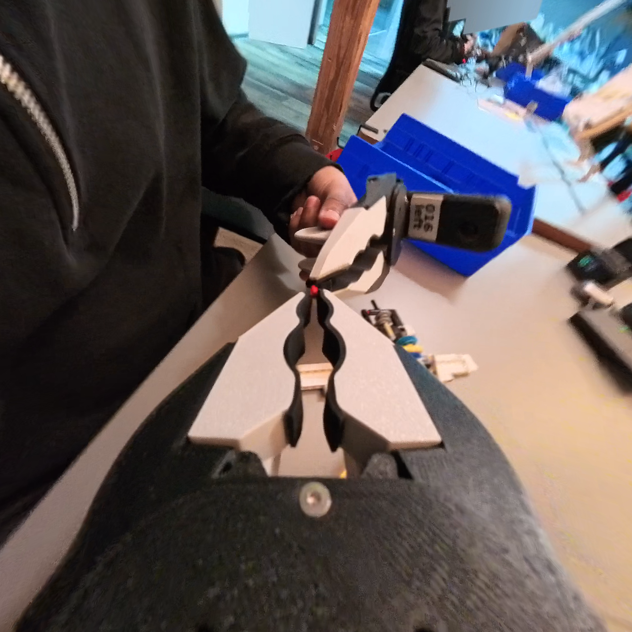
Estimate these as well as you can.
<question>Please report the distance between the lens and point column 137, row 565. (in cm) Tell me briefly.</question>
<answer>Estimated at 4.2 cm.</answer>
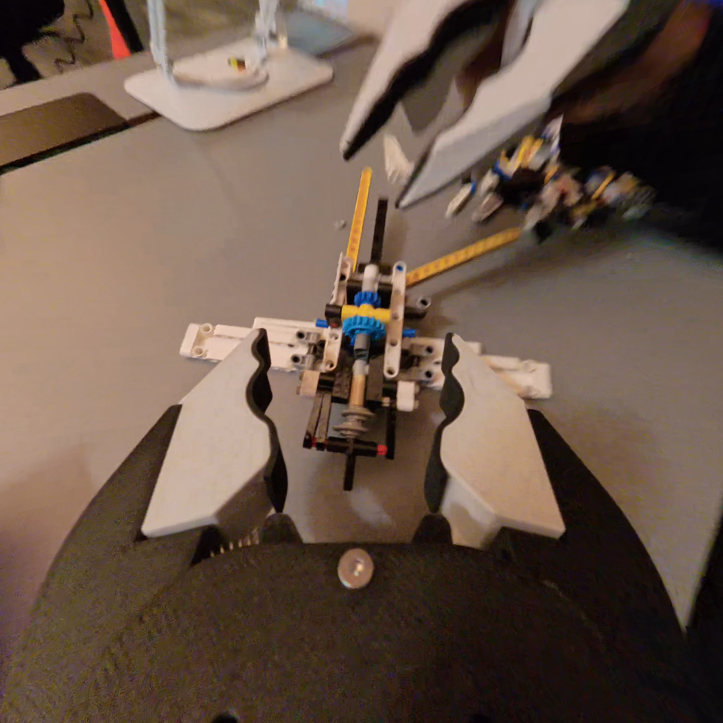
<question>Please report the distance between the lens and point column 63, row 513. (in cm) Tell me briefly.</question>
<answer>Estimated at 15.6 cm.</answer>
